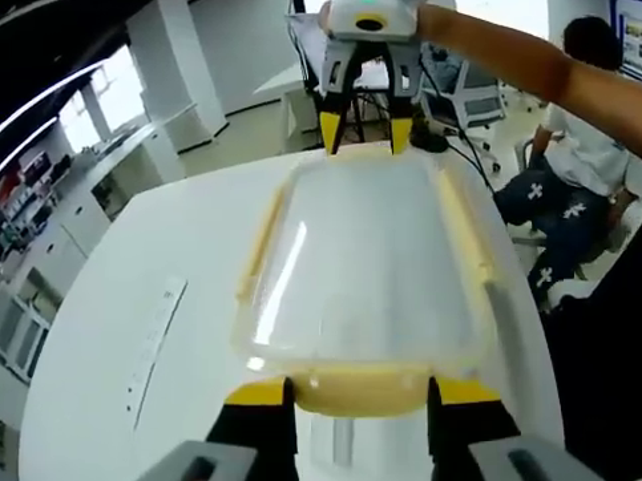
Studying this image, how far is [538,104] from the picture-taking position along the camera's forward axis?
2499 mm

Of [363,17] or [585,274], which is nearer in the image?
[363,17]

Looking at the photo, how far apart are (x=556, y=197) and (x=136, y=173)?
337.7 cm

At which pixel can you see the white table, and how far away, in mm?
(126, 330), 443 mm

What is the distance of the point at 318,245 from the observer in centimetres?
19.1

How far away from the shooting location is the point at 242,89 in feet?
14.223

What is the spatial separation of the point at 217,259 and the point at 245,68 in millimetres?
4790

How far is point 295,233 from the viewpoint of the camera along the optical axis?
0.665 ft

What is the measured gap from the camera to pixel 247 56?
3.913 metres

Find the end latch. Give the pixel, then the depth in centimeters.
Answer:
[359,391], 10.3 centimeters

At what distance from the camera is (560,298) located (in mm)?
441

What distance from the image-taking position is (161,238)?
644mm

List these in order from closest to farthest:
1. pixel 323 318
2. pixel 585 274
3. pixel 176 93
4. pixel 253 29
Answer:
pixel 323 318 → pixel 585 274 → pixel 176 93 → pixel 253 29

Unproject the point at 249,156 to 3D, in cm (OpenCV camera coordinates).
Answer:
(-79.1, -90.6, 287.4)

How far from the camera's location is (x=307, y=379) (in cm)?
10.7

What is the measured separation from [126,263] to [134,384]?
0.378 m

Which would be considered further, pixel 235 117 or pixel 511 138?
pixel 235 117

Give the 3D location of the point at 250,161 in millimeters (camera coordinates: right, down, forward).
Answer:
(-740, -810, 2756)

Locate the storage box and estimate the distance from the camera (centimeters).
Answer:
(364, 270), 17.1 centimeters

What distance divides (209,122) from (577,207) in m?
4.334
